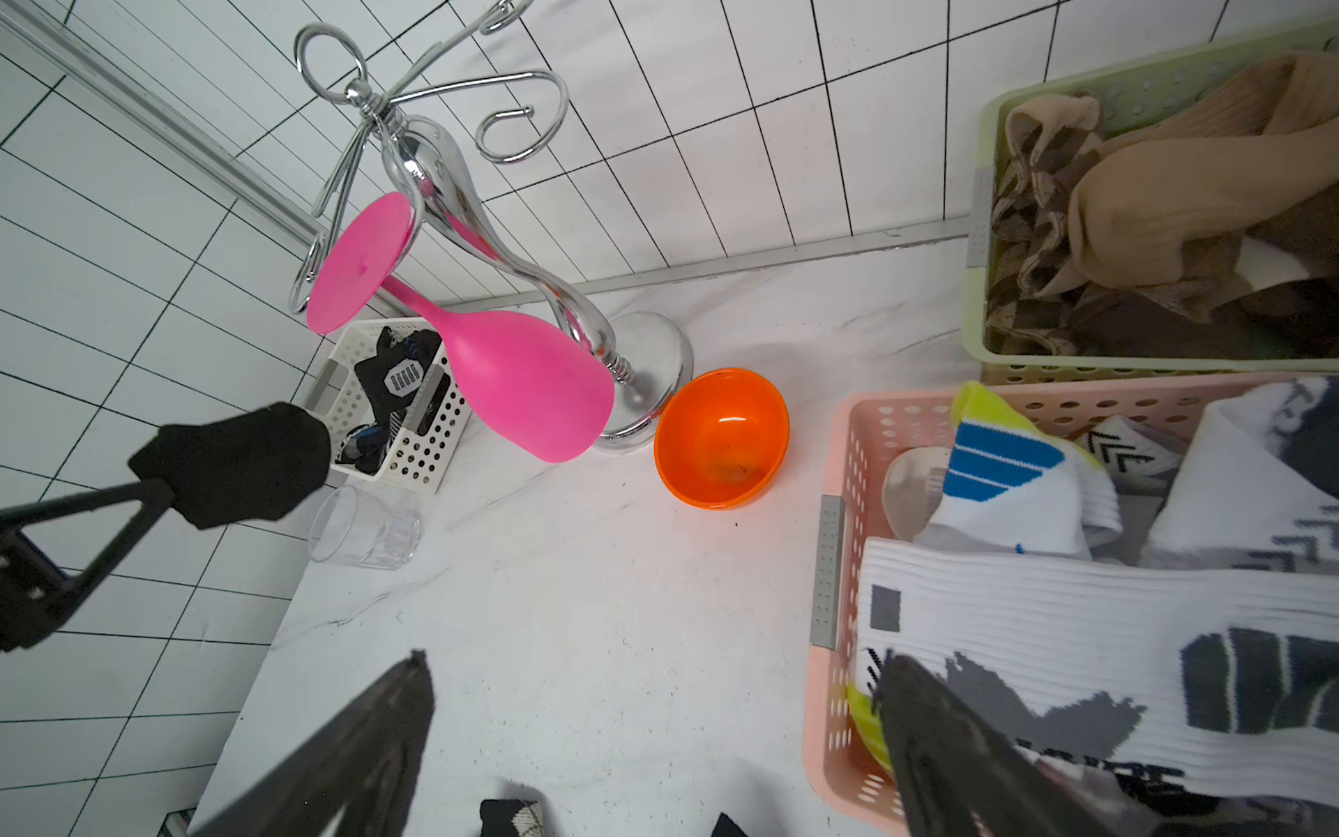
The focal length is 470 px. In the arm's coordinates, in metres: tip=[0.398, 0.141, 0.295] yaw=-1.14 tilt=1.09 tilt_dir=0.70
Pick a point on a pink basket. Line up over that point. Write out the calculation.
Pink basket: pixel (881, 423)
Where the gripper would land: (819, 719)
Error right in the image ≈ 0.065 m
Error up in the image ≈ 0.156 m
Image right, in the arm's axes = (cos(yaw), sin(yaw)) = (cos(-1.14), sin(-1.14)) = (0.418, -0.909)
Image up, in the arm's axes = (-sin(yaw), cos(yaw)) = (0.909, 0.418)
Move = error right × image right + error up × image up = 0.065 × (0.418, -0.909) + 0.156 × (0.909, 0.418) = (0.169, 0.006) m
Goal = tip + move = (0.398, 0.141) + (0.169, 0.006) = (0.567, 0.147) m
Distance to move = √(0.169² + 0.006²) = 0.169 m
Lined up before moving (within 0.02 m)? 0.169 ≥ 0.02, so no
